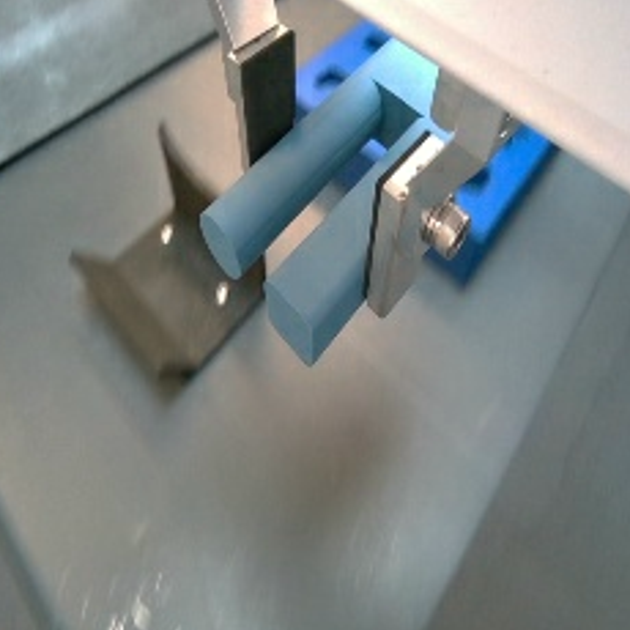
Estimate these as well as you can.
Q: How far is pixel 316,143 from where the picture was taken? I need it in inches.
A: I'd estimate 5.9 inches.
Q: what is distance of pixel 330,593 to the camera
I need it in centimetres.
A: Depth: 26.9 centimetres.
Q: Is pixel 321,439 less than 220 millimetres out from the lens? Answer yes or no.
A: No
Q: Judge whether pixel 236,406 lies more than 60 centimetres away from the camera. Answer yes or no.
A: No
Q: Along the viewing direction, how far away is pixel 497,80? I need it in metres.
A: It's roughly 0.068 metres from the lens.
